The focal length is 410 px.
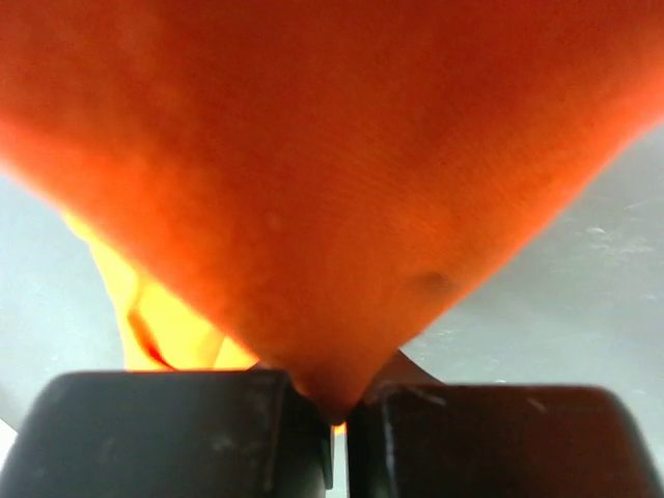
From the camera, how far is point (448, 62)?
0.332 feet

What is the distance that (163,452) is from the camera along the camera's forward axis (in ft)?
0.099

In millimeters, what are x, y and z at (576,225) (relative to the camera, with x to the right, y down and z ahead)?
(76, -8, 129)

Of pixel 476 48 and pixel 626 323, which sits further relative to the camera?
pixel 626 323

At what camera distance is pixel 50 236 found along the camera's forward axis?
0.691 ft

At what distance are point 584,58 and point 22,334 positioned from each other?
1.028 feet

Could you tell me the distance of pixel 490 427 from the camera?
31mm

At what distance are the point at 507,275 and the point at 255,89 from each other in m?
0.102

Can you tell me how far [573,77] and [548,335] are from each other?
0.283ft

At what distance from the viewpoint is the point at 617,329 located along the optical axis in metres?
0.134

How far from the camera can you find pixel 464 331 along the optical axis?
153mm

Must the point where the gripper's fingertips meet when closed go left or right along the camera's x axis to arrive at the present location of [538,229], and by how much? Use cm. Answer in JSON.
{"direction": "right", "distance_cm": 6.4}

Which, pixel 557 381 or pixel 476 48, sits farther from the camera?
pixel 557 381

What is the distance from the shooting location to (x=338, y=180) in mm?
101

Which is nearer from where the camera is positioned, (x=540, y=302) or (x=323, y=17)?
(x=323, y=17)

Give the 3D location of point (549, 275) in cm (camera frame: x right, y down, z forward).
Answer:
(7.2, 0.9, 13.6)

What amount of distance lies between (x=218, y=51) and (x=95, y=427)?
0.095 m

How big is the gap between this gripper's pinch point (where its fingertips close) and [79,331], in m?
0.171

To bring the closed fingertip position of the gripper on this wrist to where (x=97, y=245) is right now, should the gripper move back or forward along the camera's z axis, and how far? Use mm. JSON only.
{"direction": "forward", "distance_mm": 29}

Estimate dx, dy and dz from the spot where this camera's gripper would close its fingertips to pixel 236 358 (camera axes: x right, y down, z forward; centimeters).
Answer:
(-4.3, 2.6, 1.7)

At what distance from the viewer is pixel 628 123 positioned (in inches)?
4.34

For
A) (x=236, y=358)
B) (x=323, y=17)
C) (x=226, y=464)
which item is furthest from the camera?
(x=236, y=358)

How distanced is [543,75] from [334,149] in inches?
2.20

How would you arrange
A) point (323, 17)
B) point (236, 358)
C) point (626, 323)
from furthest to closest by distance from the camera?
point (236, 358) → point (626, 323) → point (323, 17)

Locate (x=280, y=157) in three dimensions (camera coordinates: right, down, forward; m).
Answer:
(-0.014, -0.023, 0.102)

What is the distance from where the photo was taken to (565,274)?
5.29 inches

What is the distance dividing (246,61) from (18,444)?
9.3cm
